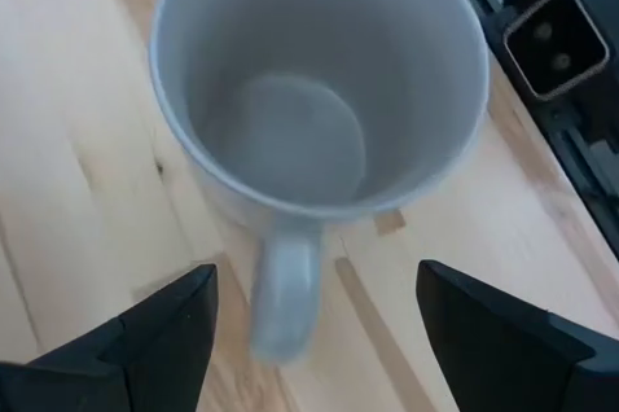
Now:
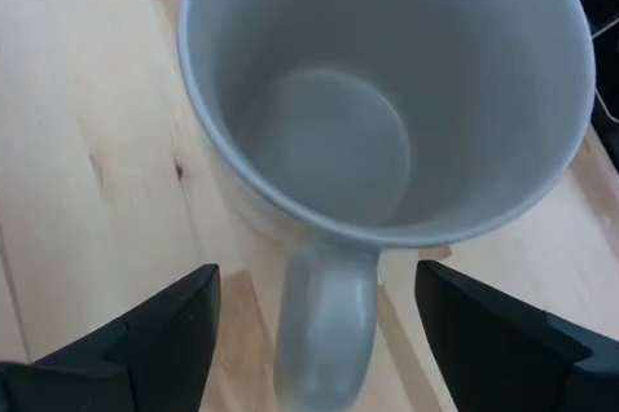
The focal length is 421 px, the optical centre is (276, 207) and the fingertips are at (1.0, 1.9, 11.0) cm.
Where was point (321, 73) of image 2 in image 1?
[280, 74]
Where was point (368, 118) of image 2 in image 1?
[324, 115]
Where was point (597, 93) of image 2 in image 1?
[522, 75]
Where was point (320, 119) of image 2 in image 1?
[281, 115]
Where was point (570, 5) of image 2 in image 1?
[459, 4]
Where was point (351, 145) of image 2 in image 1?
[310, 135]
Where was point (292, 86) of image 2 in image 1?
[253, 91]
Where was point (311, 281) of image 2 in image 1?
[277, 256]
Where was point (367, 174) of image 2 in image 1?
[325, 158]
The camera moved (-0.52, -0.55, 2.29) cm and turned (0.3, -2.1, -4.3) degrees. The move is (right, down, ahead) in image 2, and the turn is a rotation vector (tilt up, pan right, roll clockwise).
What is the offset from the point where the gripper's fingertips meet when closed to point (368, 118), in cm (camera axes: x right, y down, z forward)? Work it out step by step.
In image 1: (324, 115)
Lens distortion: small
Corrected for the turn = (324, 115) rotated by (-0.3, 2.1, 4.3) degrees = (346, 121)
Shift in x = 346 - 368 = -22 px
Pixels from centre = 346 - 276 = 70 px
Depth = (focal length * move right - pixels from centre * move ahead) / shift = (421 * (-0.52) - 70 * 2.29) / (-22) = (-218.92 - 160.3) / (-22) = -379.22 / (-22) = 17.2 cm
Right of the camera = (x - centre x) * depth / focal length = (368 - 276) * 17.2 / 421 = 3.8 cm
Down from the camera = (y - centre y) * depth / focal length = (118 - 207) * 17.2 / 421 = -3.6 cm
Offset = (right, down, depth) - fingertips = (3.8, -3.6, 17.2) - (1.0, 1.9, 11.0) = (2.8, -5.5, 6.2) cm
Is that point where the fingertips would close? no
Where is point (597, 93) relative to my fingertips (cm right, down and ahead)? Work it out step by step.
In image 1: (522, 75)
Lens distortion: small
Corrected for the turn = (522, 75) rotated by (-0.3, 2.1, 4.3) degrees = (552, 94)
Shift in x = 552 - 597 = -45 px
Pixels from centre = 552 - 276 = 276 px
Depth = (focal length * move right - pixels from centre * move ahead) / shift = (421 * (-0.52) - 276 * 2.29) / (-45) = (-218.92 - 632.04) / (-45) = -850.96 / (-45) = 18.9 cm
Right of the camera ≈ 14.6 cm
Down from the camera ≈ -5.2 cm
Offset = (right, down, depth) - fingertips = (14.6, -5.2, 18.9) - (1.0, 1.9, 11.0) = (13.6, -7.1, 7.9) cm
Is that point where the fingertips would close? no
